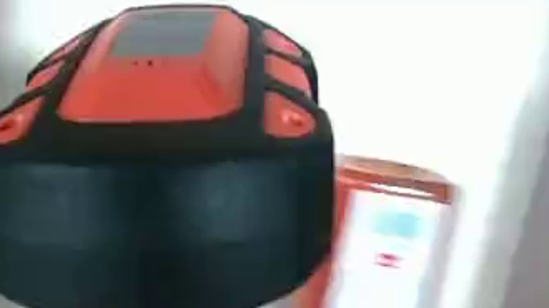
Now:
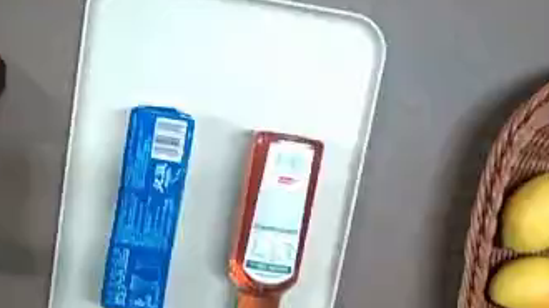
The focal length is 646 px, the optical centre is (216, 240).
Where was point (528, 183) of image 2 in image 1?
out of view
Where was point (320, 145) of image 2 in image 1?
[454, 193]
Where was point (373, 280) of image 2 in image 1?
out of view
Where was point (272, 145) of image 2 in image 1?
[362, 195]
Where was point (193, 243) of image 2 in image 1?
out of view
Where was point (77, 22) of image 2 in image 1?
out of view
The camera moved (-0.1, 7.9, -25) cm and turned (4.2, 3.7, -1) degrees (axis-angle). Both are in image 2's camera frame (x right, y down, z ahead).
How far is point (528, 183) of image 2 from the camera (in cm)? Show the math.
Same point in image 1: out of view, so can't triangulate
Depth by eye ≈ 57.2 cm
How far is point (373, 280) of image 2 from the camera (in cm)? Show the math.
Same point in image 1: out of view, so can't triangulate
Depth by eye ≈ 61.3 cm
